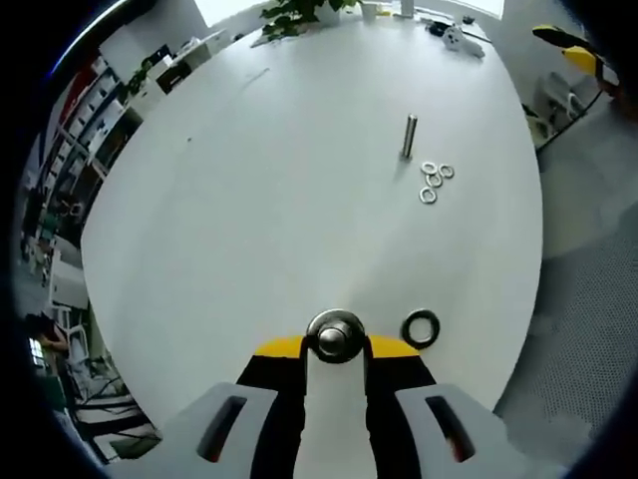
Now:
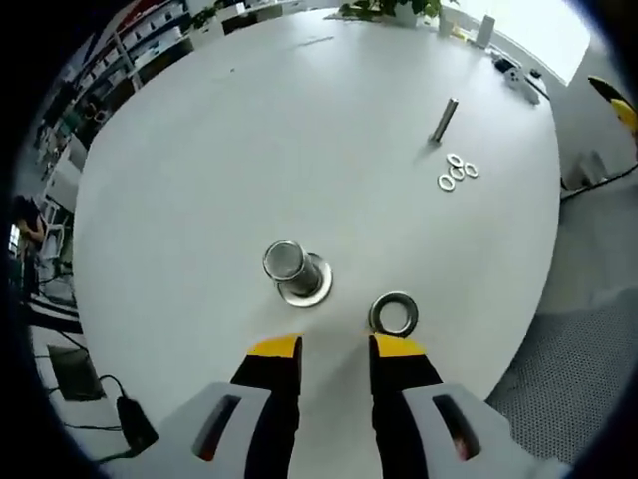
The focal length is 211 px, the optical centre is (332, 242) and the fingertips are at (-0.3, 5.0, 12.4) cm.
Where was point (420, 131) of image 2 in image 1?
[388, 149]
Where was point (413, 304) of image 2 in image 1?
[434, 316]
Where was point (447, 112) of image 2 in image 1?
[409, 129]
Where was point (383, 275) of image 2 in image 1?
[399, 298]
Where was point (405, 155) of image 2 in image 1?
[382, 177]
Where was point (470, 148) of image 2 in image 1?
[439, 148]
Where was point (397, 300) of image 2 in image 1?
[419, 315]
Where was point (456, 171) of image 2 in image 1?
[433, 178]
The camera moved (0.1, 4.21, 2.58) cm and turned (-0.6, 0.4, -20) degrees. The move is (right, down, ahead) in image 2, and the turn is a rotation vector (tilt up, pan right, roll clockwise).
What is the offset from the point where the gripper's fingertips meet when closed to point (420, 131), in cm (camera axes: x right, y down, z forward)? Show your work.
In image 1: (388, 149)
Lens distortion: too large to triangulate
Depth by eye ≈ 19.7 cm
Right of the camera ≈ 9.8 cm
Down from the camera ≈ -12.4 cm
From the fingertips = (right, down, depth) - fingertips = (9.8, -12.4, 19.7) - (-0.3, 5.0, 12.4) = (10.1, -17.4, 7.3) cm
Is that point where the fingertips would close? no
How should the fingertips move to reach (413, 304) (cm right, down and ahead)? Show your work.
In image 1: (434, 316)
Lens distortion: too large to triangulate
Depth by eye ≈ 14.0 cm
Right of the camera ≈ 5.8 cm
Down from the camera ≈ 4.5 cm
From the fingertips = (right, down, depth) - fingertips = (5.8, 4.5, 14.0) - (-0.3, 5.0, 12.4) = (6.1, -0.5, 1.6) cm
Is that point where the fingertips would close? no
